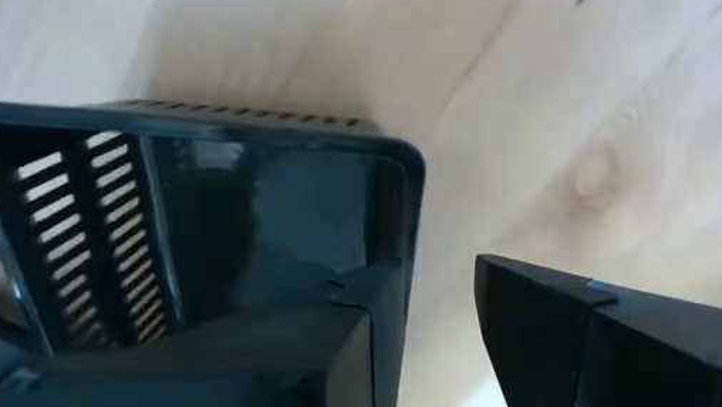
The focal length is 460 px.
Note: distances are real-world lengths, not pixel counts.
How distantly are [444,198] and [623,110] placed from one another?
6.8 centimetres

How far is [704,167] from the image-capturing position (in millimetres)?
157

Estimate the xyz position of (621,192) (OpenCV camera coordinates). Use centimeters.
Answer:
(9.7, -0.4, 16.4)

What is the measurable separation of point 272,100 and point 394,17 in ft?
0.158

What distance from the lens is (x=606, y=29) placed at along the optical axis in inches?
5.42

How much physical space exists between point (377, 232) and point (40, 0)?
5.15 inches

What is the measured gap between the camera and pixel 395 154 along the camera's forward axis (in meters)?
0.107

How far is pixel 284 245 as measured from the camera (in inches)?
7.21

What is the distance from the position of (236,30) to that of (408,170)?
0.257 feet

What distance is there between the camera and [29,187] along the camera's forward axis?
130 millimetres

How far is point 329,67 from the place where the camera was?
15.0cm

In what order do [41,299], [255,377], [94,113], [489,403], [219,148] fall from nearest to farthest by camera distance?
1. [255,377]
2. [94,113]
3. [41,299]
4. [219,148]
5. [489,403]

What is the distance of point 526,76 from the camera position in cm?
14.6

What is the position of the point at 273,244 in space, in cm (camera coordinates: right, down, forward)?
(-3.4, 1.6, 18.3)

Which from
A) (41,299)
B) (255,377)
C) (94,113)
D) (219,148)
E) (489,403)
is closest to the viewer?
(255,377)

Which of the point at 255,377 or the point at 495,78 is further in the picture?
the point at 495,78

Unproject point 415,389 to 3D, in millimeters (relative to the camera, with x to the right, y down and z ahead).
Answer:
(26, 87, 216)

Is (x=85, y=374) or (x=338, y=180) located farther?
(x=338, y=180)

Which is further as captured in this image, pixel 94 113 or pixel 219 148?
pixel 219 148

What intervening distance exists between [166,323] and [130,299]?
0.085 ft

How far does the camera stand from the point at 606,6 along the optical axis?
0.135 m

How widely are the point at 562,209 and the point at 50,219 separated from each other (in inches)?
6.62

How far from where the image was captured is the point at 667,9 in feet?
0.438
